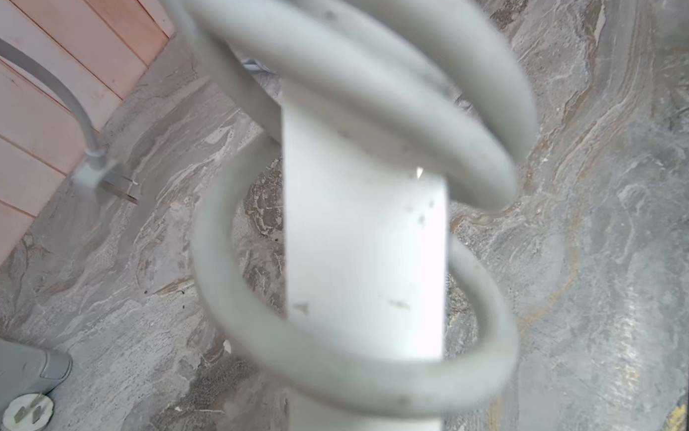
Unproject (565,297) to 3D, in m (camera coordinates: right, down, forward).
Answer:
(0.164, 0.057, 0.233)

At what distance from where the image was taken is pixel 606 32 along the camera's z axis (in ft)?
1.074

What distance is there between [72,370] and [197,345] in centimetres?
14.2

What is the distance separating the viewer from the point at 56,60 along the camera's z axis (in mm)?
499

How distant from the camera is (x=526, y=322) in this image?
234 millimetres

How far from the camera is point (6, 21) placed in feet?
1.495

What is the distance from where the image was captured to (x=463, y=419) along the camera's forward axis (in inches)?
8.63

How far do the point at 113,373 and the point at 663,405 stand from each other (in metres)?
0.442

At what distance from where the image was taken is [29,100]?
48.2cm

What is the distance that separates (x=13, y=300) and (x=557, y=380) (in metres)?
0.570

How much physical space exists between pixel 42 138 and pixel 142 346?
1.139 feet

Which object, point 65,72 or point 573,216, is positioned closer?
point 573,216

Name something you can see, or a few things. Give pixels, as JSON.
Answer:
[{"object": "plug", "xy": [103, 178]}]

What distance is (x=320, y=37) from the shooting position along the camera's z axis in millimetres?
49

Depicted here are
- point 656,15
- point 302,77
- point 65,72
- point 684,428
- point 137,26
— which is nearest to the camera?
point 302,77

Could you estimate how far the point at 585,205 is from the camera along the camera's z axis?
0.258 metres

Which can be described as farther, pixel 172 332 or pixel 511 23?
pixel 511 23

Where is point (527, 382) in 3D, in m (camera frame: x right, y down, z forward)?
(0.128, 0.109, 0.217)
